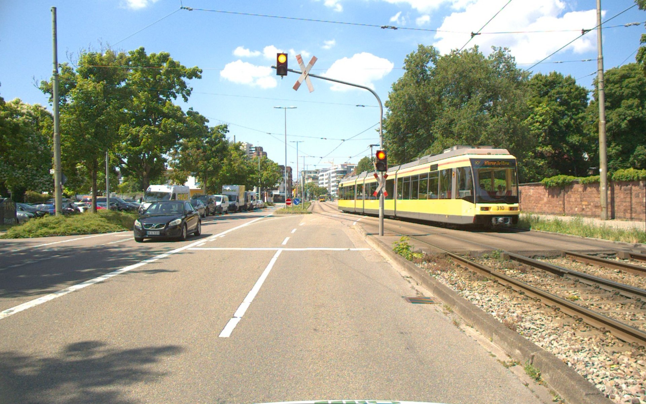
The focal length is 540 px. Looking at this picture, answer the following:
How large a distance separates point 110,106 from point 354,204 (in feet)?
76.1

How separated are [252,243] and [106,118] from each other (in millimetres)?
16360

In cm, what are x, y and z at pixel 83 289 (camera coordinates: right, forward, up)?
(-407, 901, -143)

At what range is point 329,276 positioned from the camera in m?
10.6

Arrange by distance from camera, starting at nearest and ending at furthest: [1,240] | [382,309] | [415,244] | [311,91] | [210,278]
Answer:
[382,309] → [210,278] → [415,244] → [311,91] → [1,240]

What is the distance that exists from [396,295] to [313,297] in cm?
142

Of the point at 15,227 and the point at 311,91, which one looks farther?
the point at 15,227

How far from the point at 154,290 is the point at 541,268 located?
8.08m

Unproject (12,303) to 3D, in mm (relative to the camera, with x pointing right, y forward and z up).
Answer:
(-4569, 7855, -1447)

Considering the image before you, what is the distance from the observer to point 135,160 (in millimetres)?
38955

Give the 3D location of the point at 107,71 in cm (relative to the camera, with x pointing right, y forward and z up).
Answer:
(-1241, 3047, 678)

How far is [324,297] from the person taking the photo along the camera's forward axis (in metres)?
8.57

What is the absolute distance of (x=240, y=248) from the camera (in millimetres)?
16439

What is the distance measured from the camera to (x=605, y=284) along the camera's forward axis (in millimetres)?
9253

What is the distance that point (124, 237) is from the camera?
2299 cm

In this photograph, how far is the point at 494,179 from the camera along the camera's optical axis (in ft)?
81.7

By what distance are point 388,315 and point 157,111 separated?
35.2m

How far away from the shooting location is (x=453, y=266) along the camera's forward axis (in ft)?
41.1

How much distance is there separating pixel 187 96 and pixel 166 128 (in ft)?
14.9

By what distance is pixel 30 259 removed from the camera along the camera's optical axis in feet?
49.1

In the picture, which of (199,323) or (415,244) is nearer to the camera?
(199,323)

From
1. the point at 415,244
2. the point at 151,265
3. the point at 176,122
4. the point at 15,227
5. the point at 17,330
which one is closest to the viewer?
the point at 17,330

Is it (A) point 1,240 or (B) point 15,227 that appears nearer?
(A) point 1,240
